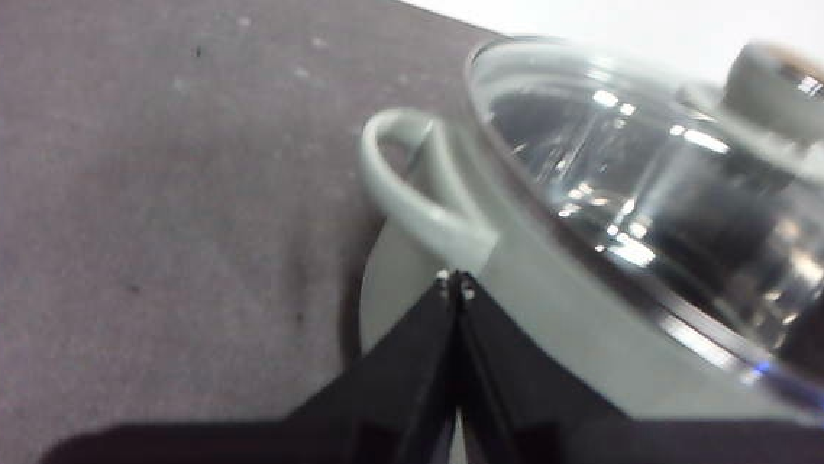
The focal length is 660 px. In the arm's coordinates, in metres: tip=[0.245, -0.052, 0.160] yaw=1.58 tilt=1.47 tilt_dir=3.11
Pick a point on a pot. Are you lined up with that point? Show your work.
Pot: pixel (629, 276)
Going straight down, the gripper lands: below the picture
Gap right in the picture ~ 0.053 m
Gap up in the picture ~ 0.038 m
Picture right, in the arm's axes = (cos(yaw), sin(yaw)) = (cos(1.58), sin(1.58)) = (-0.009, 1.000)
Picture up, in the arm's axes = (-sin(yaw), cos(yaw)) = (-1.000, -0.009)
Move = gap right * picture right + gap up * picture up = 0.053 * (-0.009, 1.000) + 0.038 * (-1.000, -0.009) = (-0.038, 0.053) m
Goal = tip + move = (0.245, -0.052) + (-0.038, 0.053) = (0.207, 0.001) m
Length of the move = sqrt((-0.038)**2 + 0.053**2) = 0.065 m
Lined up (within 0.02 m)? 0.065 >= 0.02, so no
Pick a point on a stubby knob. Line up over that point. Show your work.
Stubby knob: pixel (789, 96)
Going straight down, the gripper lands: below the picture
Gap right in the picture ~ 0.114 m
Gap up in the picture ~ 0.118 m
Picture right, in the arm's axes = (cos(yaw), sin(yaw)) = (cos(1.58), sin(1.58)) = (-0.009, 1.000)
Picture up, in the arm's axes = (-sin(yaw), cos(yaw)) = (-1.000, -0.009)
Move = gap right * picture right + gap up * picture up = 0.114 * (-0.009, 1.000) + 0.118 * (-1.000, -0.009) = (-0.119, 0.113) m
Goal = tip + move = (0.245, -0.052) + (-0.119, 0.113) = (0.126, 0.061) m
Length of the move = sqrt((-0.119)**2 + 0.113**2) = 0.164 m
Already lined up (within 0.02 m)? 0.164 >= 0.02, so no
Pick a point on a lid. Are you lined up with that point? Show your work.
Lid: pixel (649, 210)
Going straight down, the gripper lands: below the picture
Gap right in the picture ~ 0.135 m
Gap up in the picture ~ 0.197 m
Picture right, in the arm's axes = (cos(yaw), sin(yaw)) = (cos(1.58), sin(1.58)) = (-0.009, 1.000)
Picture up, in the arm's axes = (-sin(yaw), cos(yaw)) = (-1.000, -0.009)
Move = gap right * picture right + gap up * picture up = 0.135 * (-0.009, 1.000) + 0.197 * (-1.000, -0.009) = (-0.198, 0.133) m
Goal = tip + move = (0.245, -0.052) + (-0.198, 0.133) = (0.047, 0.081) m
Length of the move = sqrt((-0.198)**2 + 0.133**2) = 0.239 m
Lined up (within 0.02 m)? 0.239 >= 0.02, so no
